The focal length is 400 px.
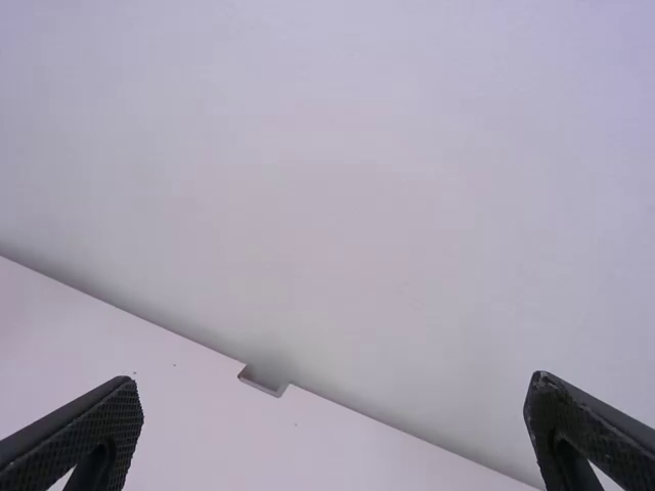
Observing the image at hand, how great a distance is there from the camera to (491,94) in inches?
14.41

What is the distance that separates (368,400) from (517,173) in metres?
0.34

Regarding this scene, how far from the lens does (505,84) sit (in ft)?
1.18

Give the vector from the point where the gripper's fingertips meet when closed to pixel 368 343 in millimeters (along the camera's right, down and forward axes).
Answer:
(50, 82, 408)

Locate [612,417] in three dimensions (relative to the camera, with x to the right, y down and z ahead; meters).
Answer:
(0.049, 0.029, 0.068)

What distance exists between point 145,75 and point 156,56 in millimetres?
27

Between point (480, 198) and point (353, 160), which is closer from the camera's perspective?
point (480, 198)

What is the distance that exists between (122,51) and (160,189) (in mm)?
173

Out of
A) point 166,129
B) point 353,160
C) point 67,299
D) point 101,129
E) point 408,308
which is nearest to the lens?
point 353,160

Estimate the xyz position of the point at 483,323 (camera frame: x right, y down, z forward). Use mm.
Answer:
(171, 81, 441)

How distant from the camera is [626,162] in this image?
347 millimetres

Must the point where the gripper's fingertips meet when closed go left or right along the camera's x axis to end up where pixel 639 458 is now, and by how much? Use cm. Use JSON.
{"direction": "right", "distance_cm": 4.6}

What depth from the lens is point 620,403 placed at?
1.372 ft

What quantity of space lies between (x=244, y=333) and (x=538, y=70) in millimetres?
468

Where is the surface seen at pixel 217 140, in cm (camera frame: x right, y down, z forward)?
(-13.4, -13.2, 48.4)

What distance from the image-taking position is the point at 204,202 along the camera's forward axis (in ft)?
1.71

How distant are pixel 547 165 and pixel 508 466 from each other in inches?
14.51

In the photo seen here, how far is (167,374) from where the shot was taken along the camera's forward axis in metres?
0.51

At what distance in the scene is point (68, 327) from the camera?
1.796ft

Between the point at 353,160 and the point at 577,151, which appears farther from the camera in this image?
the point at 353,160

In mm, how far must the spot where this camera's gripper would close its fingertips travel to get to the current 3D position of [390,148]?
354

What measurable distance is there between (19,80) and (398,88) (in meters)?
0.54

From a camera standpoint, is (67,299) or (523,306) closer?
(523,306)

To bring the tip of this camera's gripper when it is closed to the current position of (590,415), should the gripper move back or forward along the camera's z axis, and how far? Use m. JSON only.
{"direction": "back", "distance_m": 0.024}

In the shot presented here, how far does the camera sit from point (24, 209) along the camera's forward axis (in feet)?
2.13

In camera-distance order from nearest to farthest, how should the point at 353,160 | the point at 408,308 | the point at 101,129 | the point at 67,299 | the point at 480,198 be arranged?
the point at 480,198
the point at 353,160
the point at 408,308
the point at 101,129
the point at 67,299

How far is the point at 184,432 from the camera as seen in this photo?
44.3 centimetres
